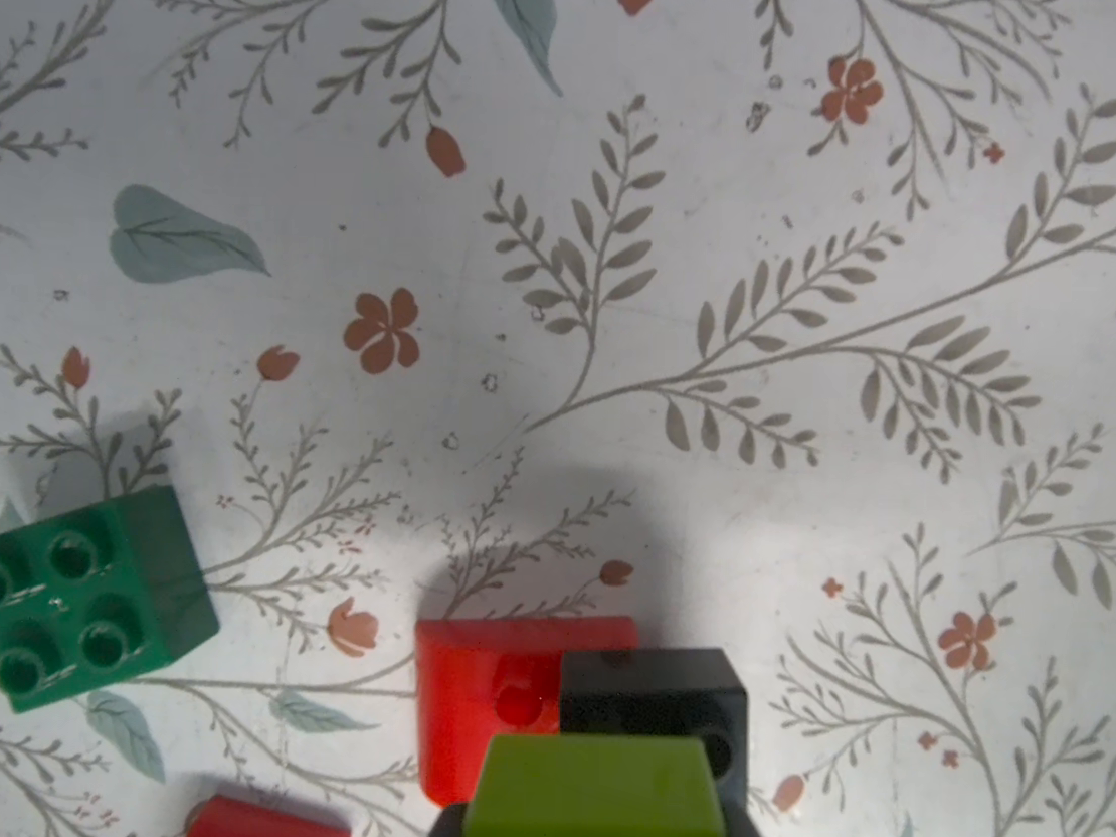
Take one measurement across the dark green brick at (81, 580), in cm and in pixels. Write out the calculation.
Physical span ≈ 3.0 cm
Endpoints: (60, 515), (115, 682)
Apparent span = √((115 - 60)² + (682 - 515)²) = 176 px
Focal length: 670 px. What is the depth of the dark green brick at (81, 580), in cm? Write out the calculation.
Depth = focal length · physical span / apparent span = 670 · 3.0 / 176 = 11.4 cm
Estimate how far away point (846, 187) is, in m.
0.142
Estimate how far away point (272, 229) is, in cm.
13.9
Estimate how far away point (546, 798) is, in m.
0.082
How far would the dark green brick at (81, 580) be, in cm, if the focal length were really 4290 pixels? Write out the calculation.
Depth = focal length · physical span / apparent span = 4290 · 3.0 / 176 = 73.1 cm
